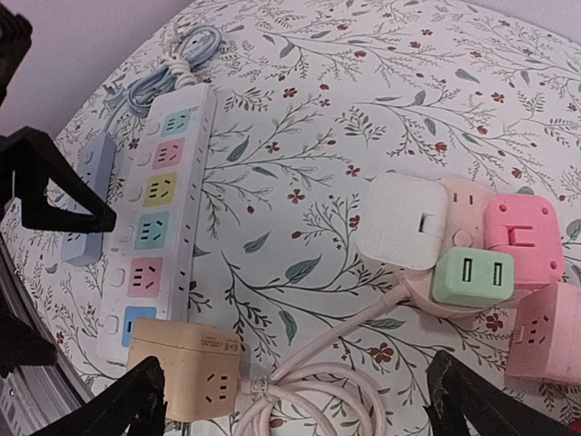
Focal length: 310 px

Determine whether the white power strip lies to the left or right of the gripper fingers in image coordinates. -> left
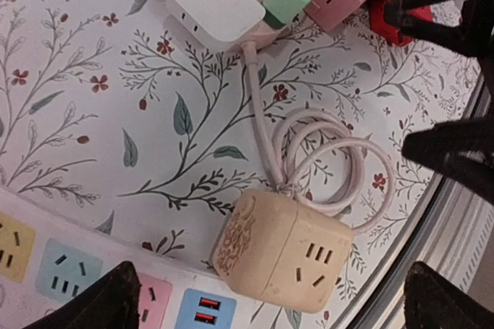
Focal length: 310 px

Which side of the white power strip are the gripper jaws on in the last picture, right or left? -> right
